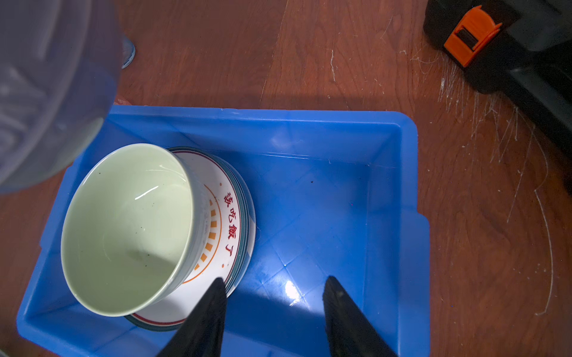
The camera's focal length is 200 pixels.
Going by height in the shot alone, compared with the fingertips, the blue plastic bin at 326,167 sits higher.
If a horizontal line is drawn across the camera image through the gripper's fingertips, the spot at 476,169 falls above it.
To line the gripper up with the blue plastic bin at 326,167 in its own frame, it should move 2.8 in right and 0.9 in down.
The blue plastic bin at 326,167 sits 7.5 in from the gripper's fingertips.
